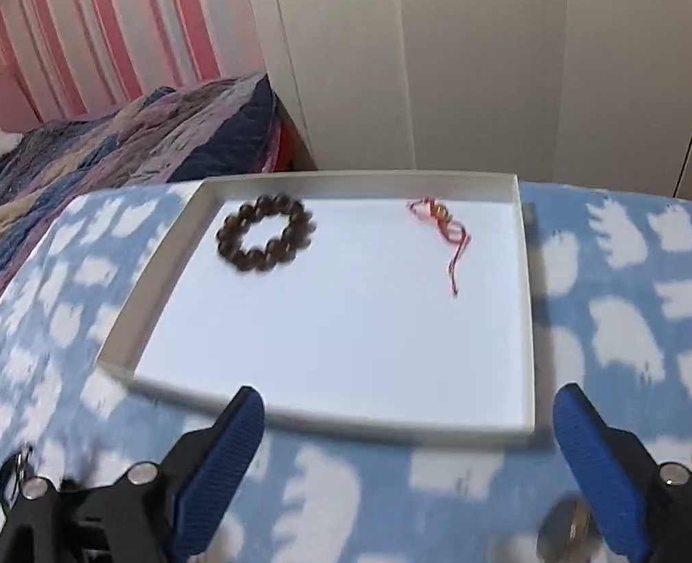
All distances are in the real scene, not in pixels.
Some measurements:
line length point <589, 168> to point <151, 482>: 1.248 m
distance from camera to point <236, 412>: 0.099 m
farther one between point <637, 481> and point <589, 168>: point <589, 168>
